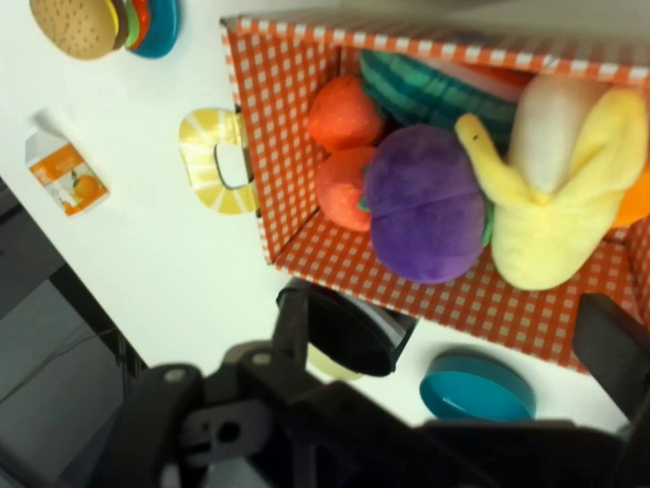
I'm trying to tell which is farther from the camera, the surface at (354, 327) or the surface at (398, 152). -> surface at (354, 327)
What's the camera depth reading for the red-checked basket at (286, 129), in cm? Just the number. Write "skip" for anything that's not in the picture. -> 32.9
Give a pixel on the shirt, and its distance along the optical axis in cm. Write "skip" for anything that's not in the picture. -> skip
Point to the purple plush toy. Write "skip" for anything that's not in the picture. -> (428, 204)
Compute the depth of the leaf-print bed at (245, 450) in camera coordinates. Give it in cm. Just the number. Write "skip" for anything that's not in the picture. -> skip
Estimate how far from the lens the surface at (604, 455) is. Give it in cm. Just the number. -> 8.5
